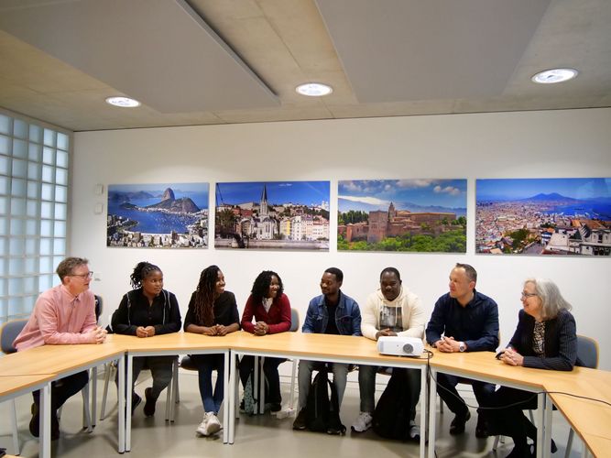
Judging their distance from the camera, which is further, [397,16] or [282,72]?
[282,72]

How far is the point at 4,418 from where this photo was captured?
3613 millimetres

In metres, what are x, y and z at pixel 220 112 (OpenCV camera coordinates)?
(-0.88, -1.21, 4.71)

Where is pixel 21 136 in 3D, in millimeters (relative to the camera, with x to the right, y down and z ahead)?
(-3075, -997, 4914)

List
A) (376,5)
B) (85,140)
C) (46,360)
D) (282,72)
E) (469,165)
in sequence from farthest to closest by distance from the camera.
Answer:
(85,140) → (469,165) → (282,72) → (46,360) → (376,5)

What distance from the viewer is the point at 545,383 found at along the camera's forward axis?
251cm

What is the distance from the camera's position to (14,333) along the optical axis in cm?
341

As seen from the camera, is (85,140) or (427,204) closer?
(427,204)

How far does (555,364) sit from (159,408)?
3120 millimetres

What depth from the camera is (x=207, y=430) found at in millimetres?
3322

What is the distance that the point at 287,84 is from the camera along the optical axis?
12.6 ft

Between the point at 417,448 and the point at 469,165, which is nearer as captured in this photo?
the point at 417,448

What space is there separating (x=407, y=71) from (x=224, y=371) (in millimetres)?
2505

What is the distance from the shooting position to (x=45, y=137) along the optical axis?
5.26 meters

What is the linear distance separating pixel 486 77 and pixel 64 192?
192 inches

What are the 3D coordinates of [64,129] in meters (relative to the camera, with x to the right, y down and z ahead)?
(-2.94, -1.21, 5.53)

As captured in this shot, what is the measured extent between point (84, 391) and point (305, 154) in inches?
121

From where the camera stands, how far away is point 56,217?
542cm

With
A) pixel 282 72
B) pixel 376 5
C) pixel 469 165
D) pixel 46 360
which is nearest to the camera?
pixel 376 5

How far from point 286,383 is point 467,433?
1940 millimetres

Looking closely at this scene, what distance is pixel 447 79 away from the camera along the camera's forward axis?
3305 millimetres

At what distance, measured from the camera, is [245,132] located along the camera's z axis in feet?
16.9

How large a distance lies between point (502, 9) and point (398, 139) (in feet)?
8.11
